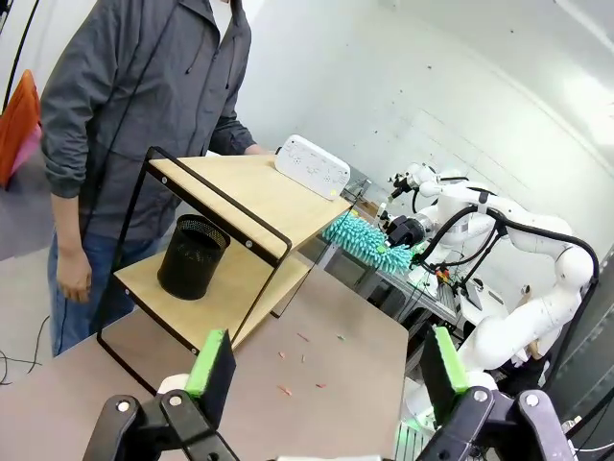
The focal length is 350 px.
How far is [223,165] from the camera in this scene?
0.50 metres

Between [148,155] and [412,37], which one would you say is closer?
[148,155]

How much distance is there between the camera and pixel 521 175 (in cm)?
275.4

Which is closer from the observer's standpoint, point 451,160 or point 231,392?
point 231,392

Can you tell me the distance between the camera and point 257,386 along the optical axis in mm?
649

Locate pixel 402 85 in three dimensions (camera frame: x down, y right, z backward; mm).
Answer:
(-1557, 846, -2996)

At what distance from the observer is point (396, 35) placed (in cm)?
287.4

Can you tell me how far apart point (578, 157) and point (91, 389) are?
11.820 feet

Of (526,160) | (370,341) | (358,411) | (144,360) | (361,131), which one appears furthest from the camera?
(361,131)

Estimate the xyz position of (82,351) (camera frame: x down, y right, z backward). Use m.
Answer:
(0.175, -0.395, -0.480)

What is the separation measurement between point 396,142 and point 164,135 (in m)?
2.87

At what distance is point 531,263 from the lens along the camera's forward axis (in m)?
2.76

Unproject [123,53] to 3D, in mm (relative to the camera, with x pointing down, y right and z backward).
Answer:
(-344, -336, -478)

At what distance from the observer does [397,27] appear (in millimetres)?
2845

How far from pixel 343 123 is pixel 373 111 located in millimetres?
327

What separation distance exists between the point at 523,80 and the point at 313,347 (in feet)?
9.81

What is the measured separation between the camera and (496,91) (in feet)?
8.67

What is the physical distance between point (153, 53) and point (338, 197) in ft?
1.52

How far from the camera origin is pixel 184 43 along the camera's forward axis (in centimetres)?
55.7

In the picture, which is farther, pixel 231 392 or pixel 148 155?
pixel 231 392

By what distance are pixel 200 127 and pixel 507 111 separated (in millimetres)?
2968

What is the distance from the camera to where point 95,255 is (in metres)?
0.69

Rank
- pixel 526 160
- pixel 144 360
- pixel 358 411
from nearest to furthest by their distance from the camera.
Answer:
pixel 144 360 < pixel 358 411 < pixel 526 160
